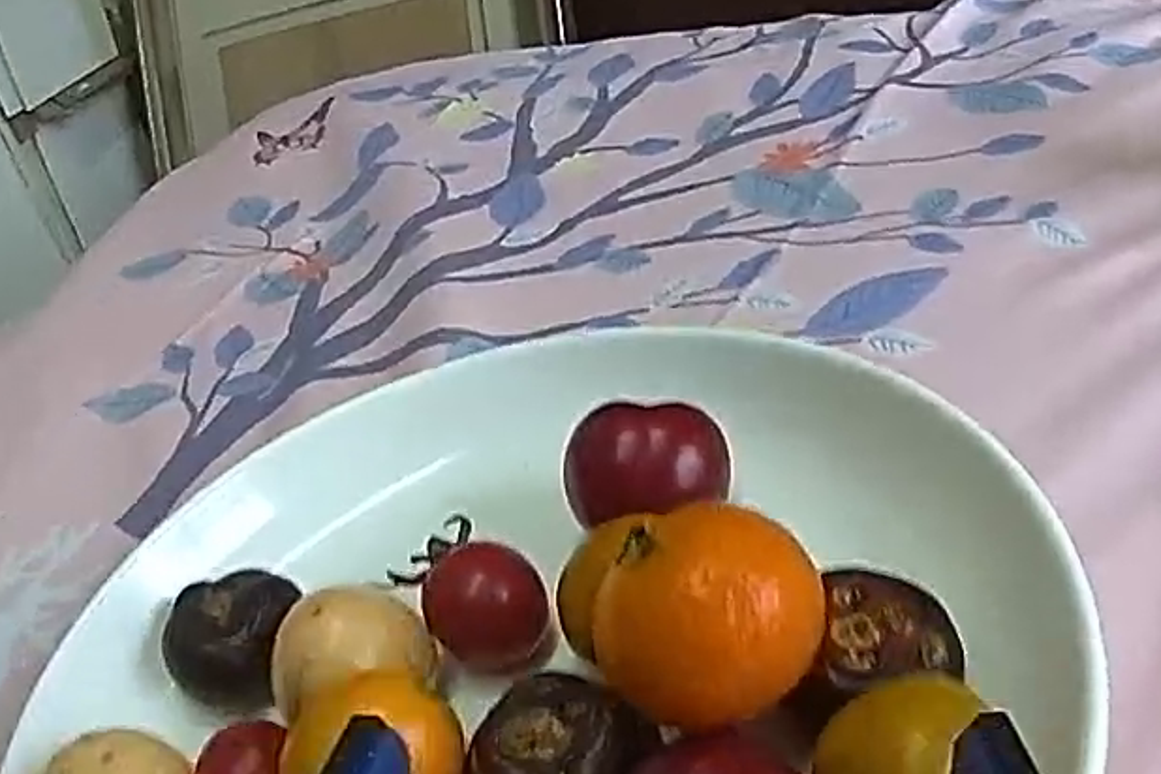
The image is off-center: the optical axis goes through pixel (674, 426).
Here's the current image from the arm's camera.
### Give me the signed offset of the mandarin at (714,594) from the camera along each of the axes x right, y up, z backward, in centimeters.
(0.5, -2.6, -20.4)

